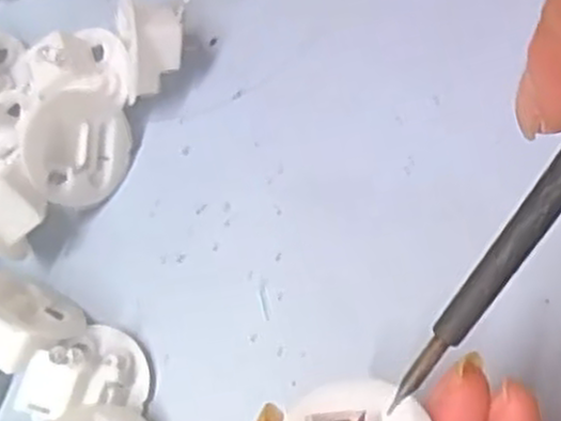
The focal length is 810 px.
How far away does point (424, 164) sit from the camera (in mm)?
230

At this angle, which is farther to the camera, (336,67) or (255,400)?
(336,67)

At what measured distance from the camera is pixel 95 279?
0.239m

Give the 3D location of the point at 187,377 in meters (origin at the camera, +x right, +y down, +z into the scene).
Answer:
(-0.025, 0.045, 0.224)

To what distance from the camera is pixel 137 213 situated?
0.805ft

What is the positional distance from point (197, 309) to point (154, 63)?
0.073 meters

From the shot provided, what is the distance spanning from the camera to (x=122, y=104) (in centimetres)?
24.8

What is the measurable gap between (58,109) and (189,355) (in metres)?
0.078

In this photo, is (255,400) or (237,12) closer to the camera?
(255,400)

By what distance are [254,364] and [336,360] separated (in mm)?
22

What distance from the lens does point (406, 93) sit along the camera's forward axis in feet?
0.785

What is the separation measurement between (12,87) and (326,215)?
0.358 feet

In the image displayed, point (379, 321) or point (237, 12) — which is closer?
point (379, 321)

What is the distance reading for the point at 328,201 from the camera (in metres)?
0.233

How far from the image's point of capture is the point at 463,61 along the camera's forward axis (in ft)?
0.781

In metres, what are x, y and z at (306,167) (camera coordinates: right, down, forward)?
(0.008, -0.013, 0.238)

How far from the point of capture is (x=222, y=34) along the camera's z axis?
0.856 ft

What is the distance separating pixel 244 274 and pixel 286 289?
1.3 cm

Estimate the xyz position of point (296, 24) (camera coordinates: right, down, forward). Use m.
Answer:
(0.005, -0.059, 0.256)

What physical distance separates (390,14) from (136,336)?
0.405ft

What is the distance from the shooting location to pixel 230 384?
22.1 centimetres
